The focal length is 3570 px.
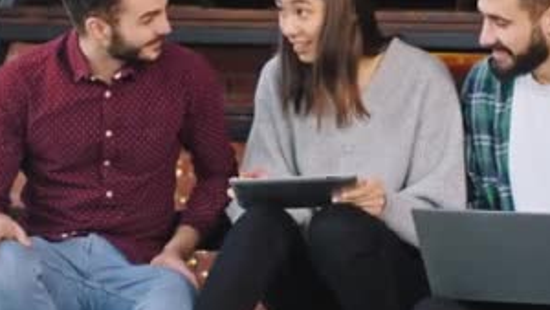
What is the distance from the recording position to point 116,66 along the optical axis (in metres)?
6.06

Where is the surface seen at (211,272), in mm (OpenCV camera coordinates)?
(-96, 179, 5452)

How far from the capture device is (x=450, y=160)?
5.77 meters

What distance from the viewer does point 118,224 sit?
596 centimetres

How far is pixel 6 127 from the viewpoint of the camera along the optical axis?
19.5ft

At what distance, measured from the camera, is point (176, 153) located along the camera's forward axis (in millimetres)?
6128

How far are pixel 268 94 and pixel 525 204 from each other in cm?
53

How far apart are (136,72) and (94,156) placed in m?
0.17

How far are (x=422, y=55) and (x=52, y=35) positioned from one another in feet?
4.43

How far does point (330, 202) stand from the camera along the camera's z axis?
18.2 ft

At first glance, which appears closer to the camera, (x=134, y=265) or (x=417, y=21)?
(x=134, y=265)

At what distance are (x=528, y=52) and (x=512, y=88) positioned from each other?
0.18 metres

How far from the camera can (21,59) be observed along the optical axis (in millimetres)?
6081

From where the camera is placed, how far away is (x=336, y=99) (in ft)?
19.2

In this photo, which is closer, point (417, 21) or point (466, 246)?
point (466, 246)

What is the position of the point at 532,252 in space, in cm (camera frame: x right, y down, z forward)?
(37, 14, 514)

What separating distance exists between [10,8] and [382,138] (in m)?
1.53

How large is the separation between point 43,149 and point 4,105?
0.12 meters

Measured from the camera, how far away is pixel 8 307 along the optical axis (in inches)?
216

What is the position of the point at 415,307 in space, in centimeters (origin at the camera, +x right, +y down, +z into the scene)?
(21, 23, 547)
